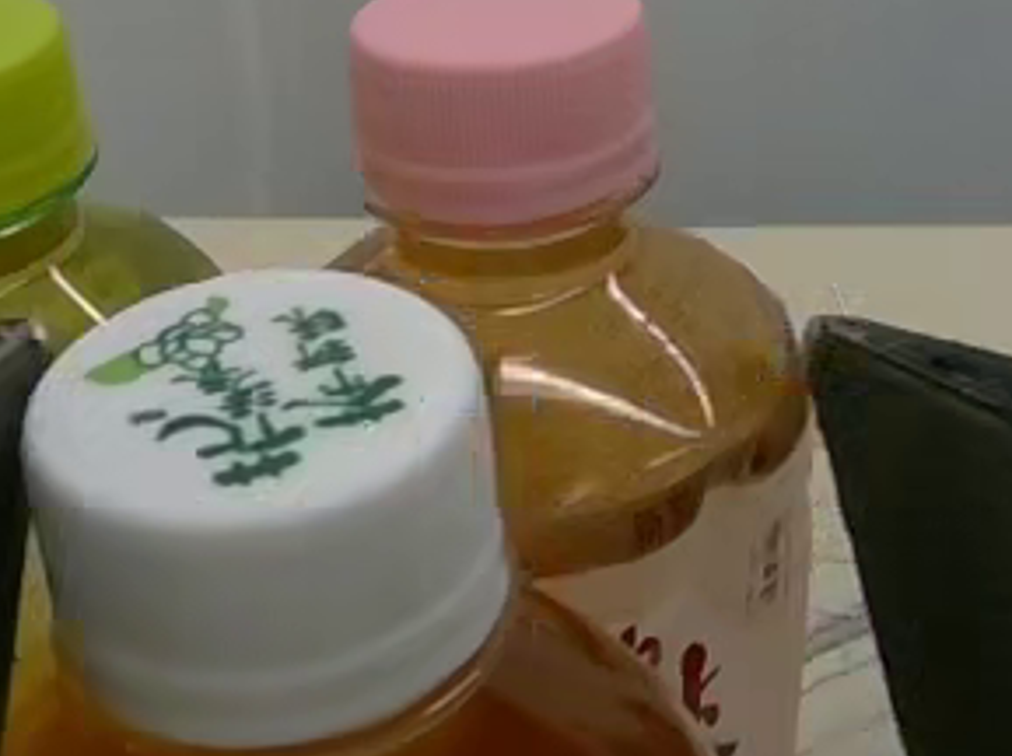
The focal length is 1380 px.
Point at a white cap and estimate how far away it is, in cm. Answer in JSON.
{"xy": [257, 495], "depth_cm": 7.8}
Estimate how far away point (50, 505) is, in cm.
8.3
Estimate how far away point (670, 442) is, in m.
0.128
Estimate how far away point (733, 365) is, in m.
0.135
